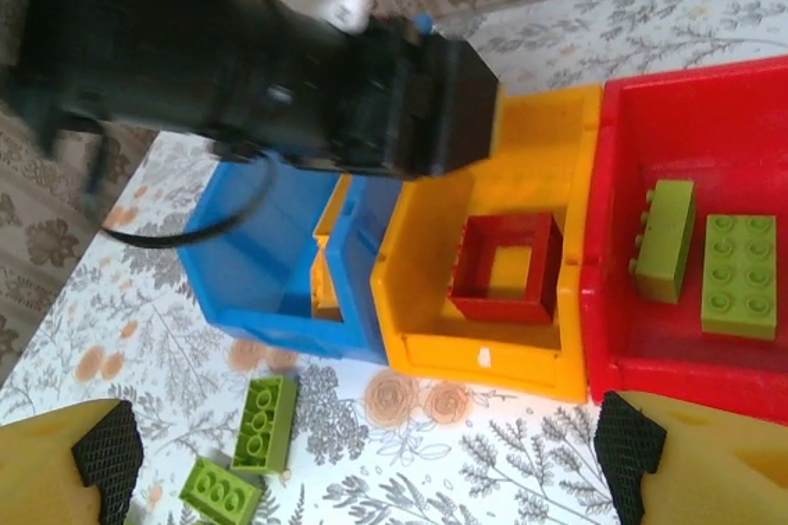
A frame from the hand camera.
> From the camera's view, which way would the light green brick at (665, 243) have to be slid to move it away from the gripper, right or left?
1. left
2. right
2. right
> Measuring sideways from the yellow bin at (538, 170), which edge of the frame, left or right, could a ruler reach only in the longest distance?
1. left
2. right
1. left
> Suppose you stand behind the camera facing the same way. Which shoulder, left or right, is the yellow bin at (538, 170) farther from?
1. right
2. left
2. left
